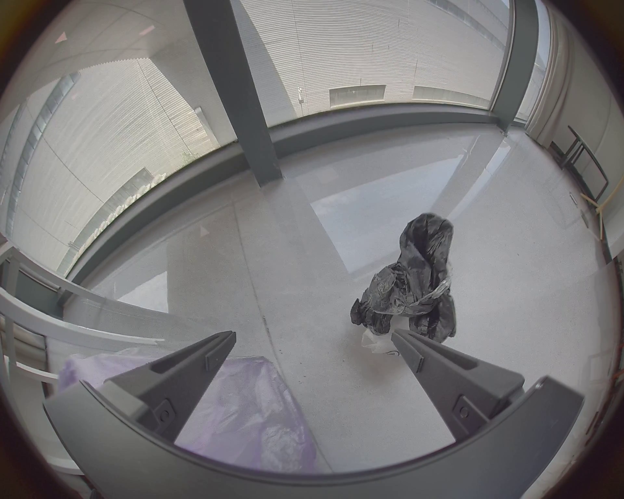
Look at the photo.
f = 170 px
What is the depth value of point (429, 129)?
Close to 459 mm.

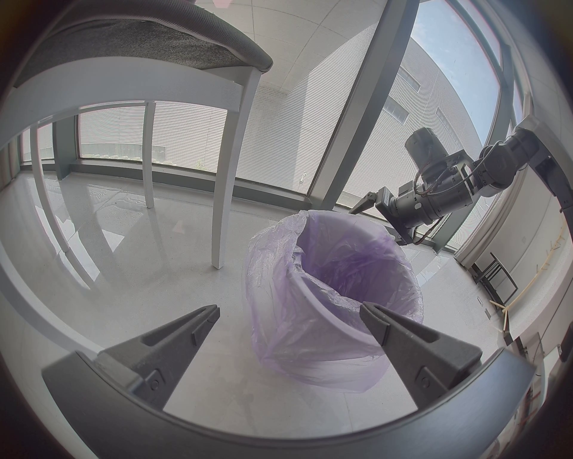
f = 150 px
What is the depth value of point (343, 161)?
Close to 544 mm.

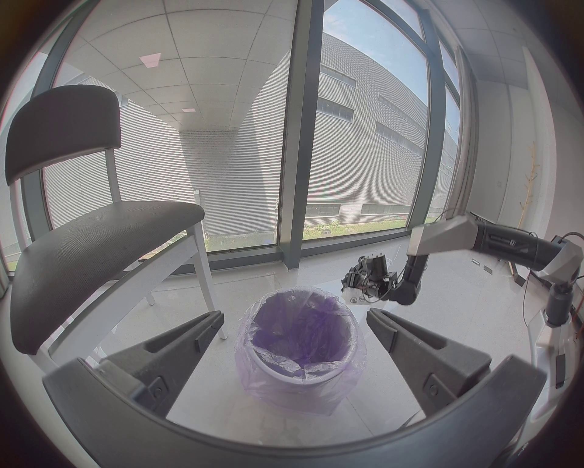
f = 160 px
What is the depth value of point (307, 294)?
Close to 381 mm.

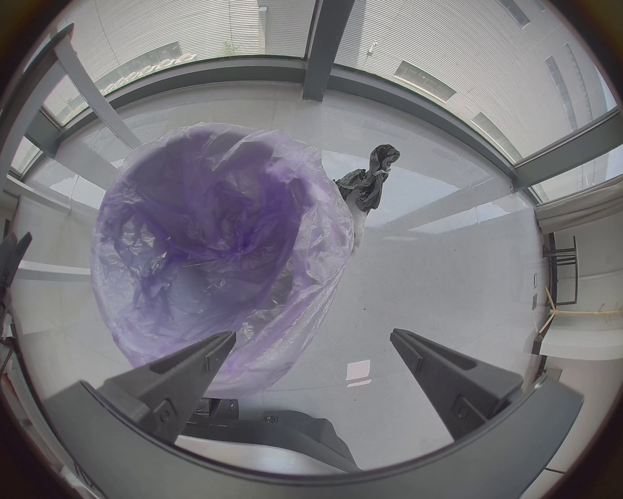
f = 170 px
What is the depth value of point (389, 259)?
Close to 392 mm.

